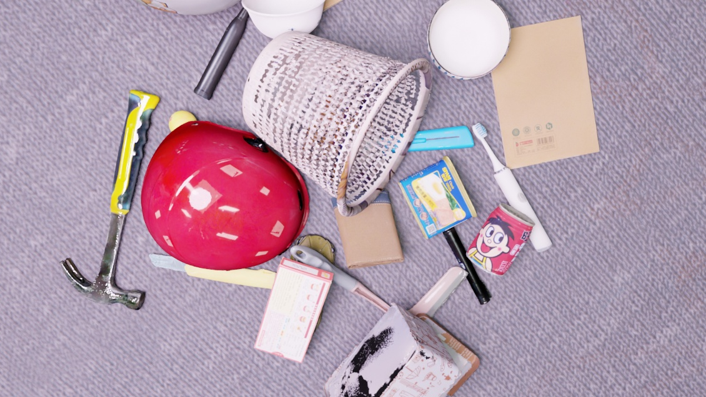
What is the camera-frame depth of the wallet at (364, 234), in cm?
84.0
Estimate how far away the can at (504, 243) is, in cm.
85.5
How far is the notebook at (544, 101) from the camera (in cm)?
87.1
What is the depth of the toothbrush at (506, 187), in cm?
87.7
